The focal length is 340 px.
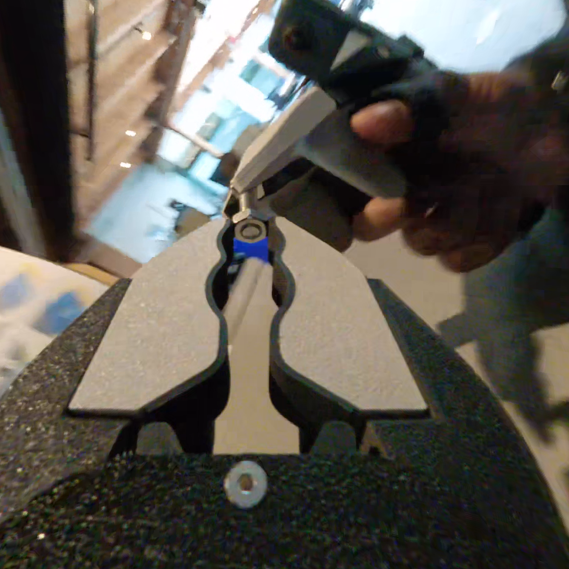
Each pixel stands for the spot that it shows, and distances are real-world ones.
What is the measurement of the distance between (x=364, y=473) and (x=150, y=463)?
0.033 metres

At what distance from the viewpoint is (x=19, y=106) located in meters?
2.740

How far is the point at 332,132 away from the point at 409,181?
0.051 m

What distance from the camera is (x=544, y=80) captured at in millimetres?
174

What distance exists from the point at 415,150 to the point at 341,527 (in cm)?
15.7

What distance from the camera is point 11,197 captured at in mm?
3182

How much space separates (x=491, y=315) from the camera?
21.6cm

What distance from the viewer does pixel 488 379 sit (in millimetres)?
200

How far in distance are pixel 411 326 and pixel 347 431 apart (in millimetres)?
34

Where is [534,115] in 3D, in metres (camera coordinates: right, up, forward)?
(0.119, 0.083, 0.172)

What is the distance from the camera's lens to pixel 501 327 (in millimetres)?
208

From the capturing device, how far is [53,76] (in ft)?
7.774

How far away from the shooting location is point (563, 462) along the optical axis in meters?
0.158

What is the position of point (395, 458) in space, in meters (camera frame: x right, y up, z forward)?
(0.018, -0.028, 0.063)

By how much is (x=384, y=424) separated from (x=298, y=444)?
0.274m

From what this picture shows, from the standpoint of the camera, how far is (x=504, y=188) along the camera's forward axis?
0.591 ft

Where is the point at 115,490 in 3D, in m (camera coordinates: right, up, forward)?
(-0.025, -0.029, 0.050)
